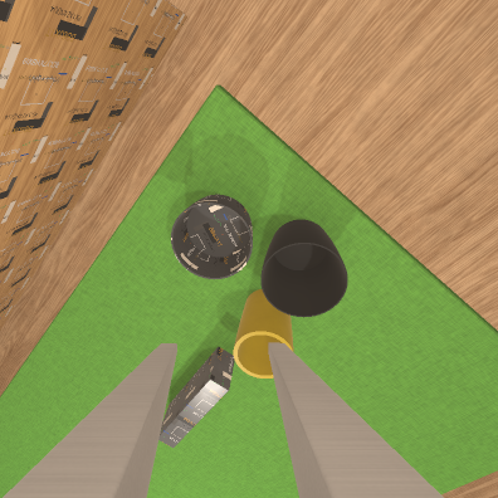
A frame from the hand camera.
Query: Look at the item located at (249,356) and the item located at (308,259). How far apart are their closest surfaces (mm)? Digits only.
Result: 24
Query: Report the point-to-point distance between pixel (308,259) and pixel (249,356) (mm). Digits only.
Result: 136
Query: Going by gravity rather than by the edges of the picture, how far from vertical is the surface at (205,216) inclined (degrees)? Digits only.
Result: 90
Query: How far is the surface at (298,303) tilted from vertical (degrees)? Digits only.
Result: 3
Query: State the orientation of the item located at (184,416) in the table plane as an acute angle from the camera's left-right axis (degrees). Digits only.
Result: 56
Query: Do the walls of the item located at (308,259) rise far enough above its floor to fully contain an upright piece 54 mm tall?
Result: Yes.
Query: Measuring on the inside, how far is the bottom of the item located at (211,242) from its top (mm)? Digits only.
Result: 46
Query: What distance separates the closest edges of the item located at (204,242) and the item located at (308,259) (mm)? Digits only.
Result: 15
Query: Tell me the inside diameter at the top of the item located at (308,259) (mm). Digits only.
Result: 81
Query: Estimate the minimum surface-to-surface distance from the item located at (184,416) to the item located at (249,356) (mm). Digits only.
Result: 65
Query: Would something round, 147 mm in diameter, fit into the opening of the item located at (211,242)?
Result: No.
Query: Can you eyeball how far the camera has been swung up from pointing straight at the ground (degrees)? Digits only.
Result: 25
